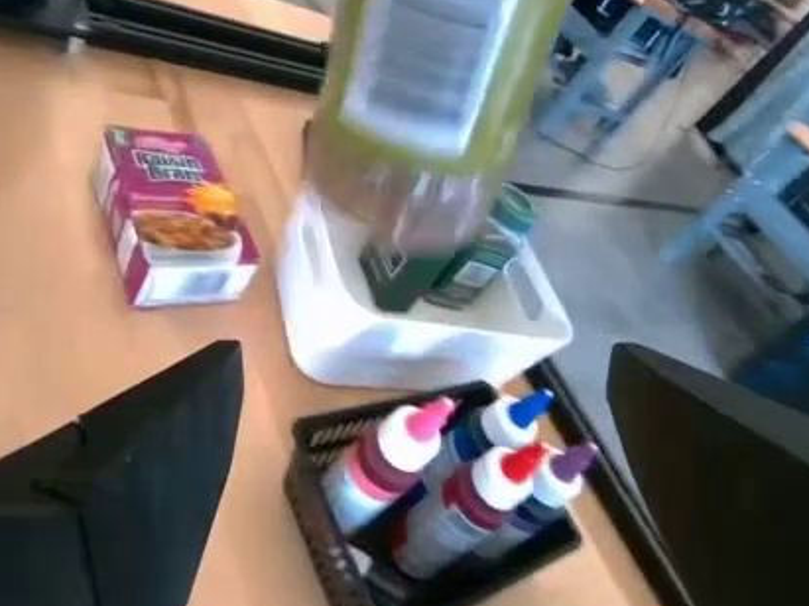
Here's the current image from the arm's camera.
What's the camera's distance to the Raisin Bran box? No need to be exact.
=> 15 in
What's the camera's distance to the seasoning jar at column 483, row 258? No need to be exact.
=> 19 in
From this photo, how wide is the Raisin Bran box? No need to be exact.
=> 3 in
